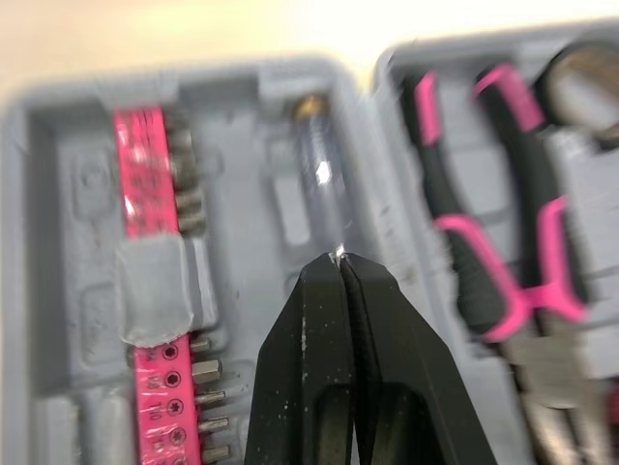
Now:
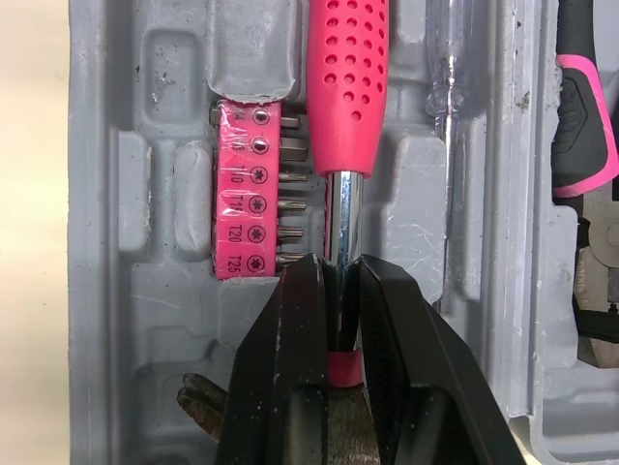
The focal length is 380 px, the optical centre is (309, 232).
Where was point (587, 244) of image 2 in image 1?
[530, 389]
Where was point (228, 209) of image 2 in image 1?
[151, 448]
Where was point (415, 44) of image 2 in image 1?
[303, 244]
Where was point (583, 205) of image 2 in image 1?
[508, 352]
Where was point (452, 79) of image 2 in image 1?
hidden
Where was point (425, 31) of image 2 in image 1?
[309, 231]
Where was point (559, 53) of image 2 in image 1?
[436, 218]
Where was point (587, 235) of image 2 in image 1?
[527, 380]
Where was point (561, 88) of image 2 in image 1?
[450, 246]
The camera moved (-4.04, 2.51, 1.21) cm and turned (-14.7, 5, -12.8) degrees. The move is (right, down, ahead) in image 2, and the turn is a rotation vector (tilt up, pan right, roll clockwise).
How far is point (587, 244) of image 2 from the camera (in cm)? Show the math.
Match in image 1: (530, 389)
Lens distortion: small
With the camera's turn undone = (530, 389) rotated by (14.7, -5, 12.8) degrees = (448, 316)
Parallax in x = 448 − 587 = -139 px
Pixels from centre = 448 − 309 = 139 px
Depth = (focal length × move right − pixels from centre × move ahead) / parallax = (380 × (-4.04) − 139 × 1.21) / (-139) = (-1535.2 − 168.19) / (-139) = -1703.39 / (-139) = 12.3 cm
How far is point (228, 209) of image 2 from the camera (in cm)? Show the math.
Match in image 1: (151, 448)
Lens distortion: small
With the camera's turn undone = (151, 448) rotated by (14.7, -5, 12.8) degrees = (96, 300)
Parallax in x = 96 − 228 = -132 px
Pixels from centre = 96 − 309 = -213 px
Depth = (focal length × move right − pixels from centre × move ahead) / parallax = (380 × (-4.04) − (-213) × 1.21) / (-132) = (-1535.2 − (-257.73)) / (-132) = -1277.47 / (-132) = 9.7 cm
